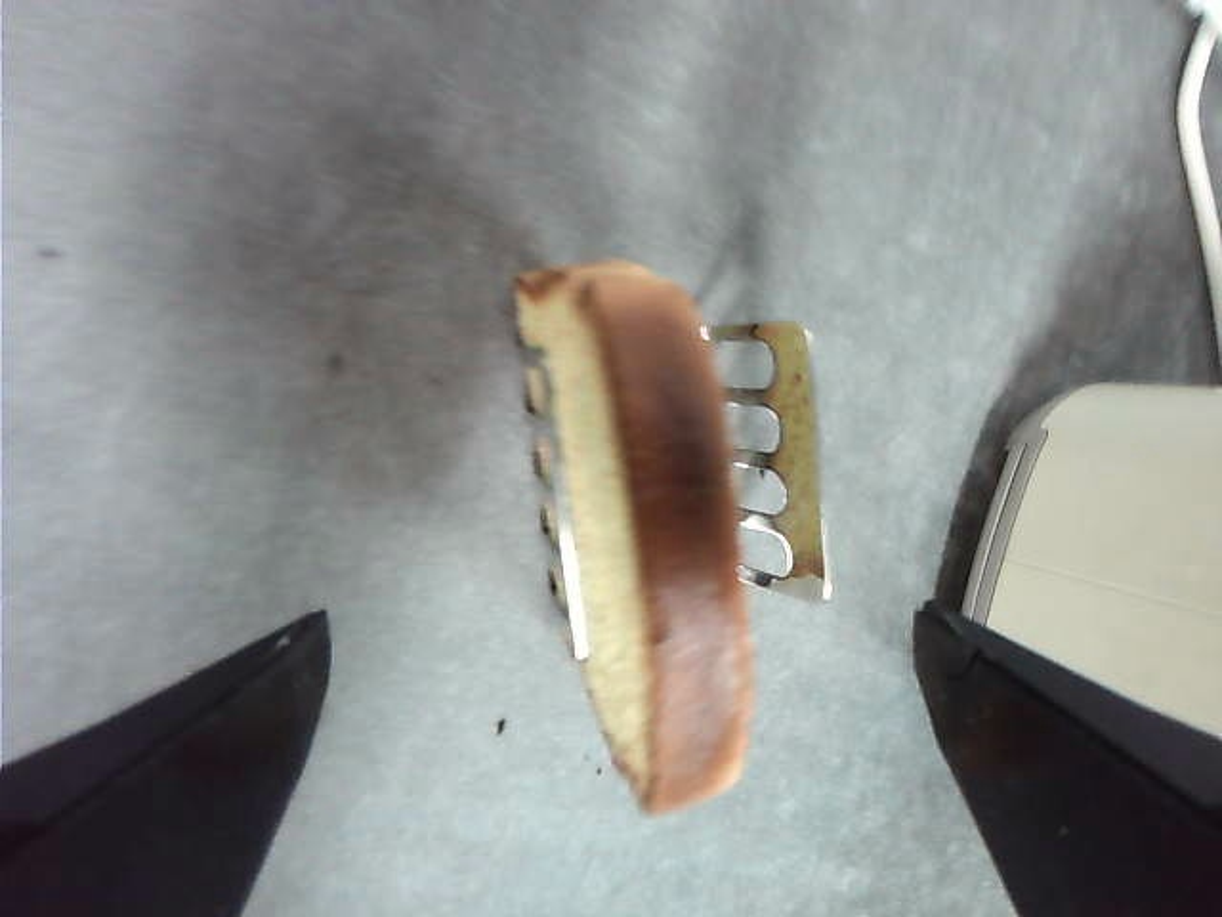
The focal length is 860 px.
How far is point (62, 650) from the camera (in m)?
0.230
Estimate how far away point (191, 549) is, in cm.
24.0
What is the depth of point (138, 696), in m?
0.238
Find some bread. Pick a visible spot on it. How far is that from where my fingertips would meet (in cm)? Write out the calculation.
Where the fingertips would meet: pixel (624, 635), depth ~ 13.3 cm
Bread: pixel (638, 419), depth ~ 13.7 cm
Forward = object depth - fingertip depth = 13.7 - 13.3 = 0.4 cm
Right of the fingertips ~ 0.2 cm
Down from the fingertips ~ -3.3 cm
Total distance = sqrt(forward**2 + right**2 + down**2) = sqrt(0.4**2 + 0.2**2 + (-3.3)**2) = 3.3 cm
